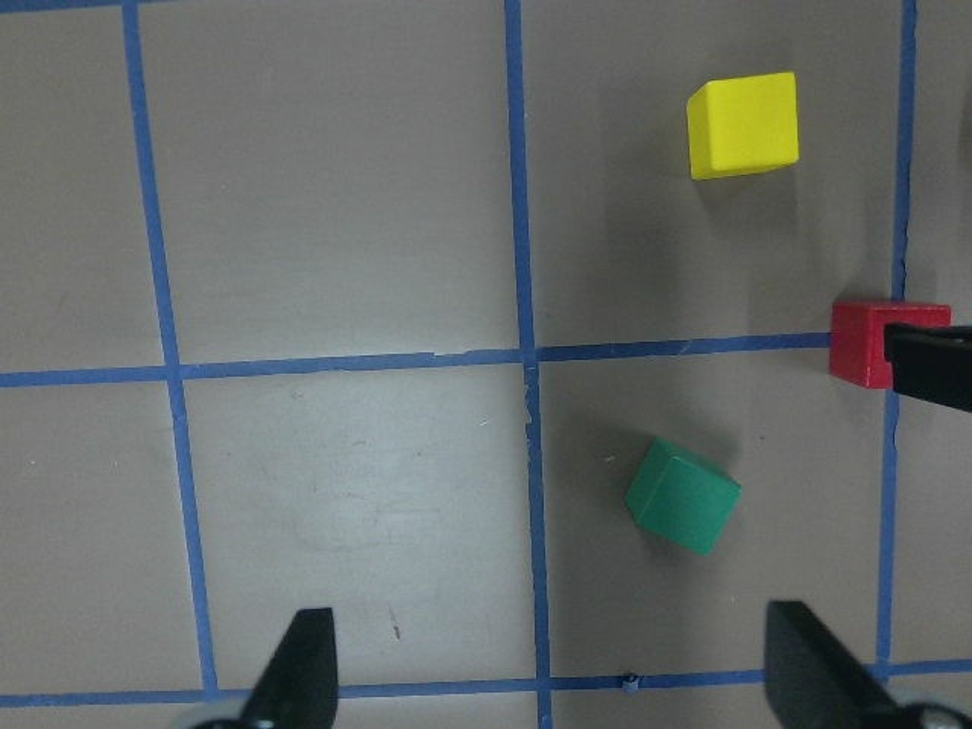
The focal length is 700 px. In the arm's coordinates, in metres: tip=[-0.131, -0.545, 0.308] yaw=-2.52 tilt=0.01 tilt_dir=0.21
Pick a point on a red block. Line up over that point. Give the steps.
Red block: pixel (858, 322)
Where the gripper would land: (517, 402)
Offset right in the image ≈ 0.206 m
Offset up in the image ≈ 0.052 m
Image right, in the arm's axes = (cos(yaw), sin(yaw)) = (cos(-2.52), sin(-2.52)) = (-0.813, -0.582)
Image up, in the arm's axes = (-sin(yaw), cos(yaw)) = (0.582, -0.813)
Move = offset right · image right + offset up · image up = 0.206 · (-0.813, -0.582) + 0.052 · (0.582, -0.813) = (-0.137, -0.162) m
Target = tip + move = (-0.131, -0.545) + (-0.137, -0.162) = (-0.268, -0.707) m
Length of the move = √((-0.137)² + (-0.162)²) = 0.212 m
Lined up before moving (within 0.02 m)? 0.212 ≥ 0.02, so no
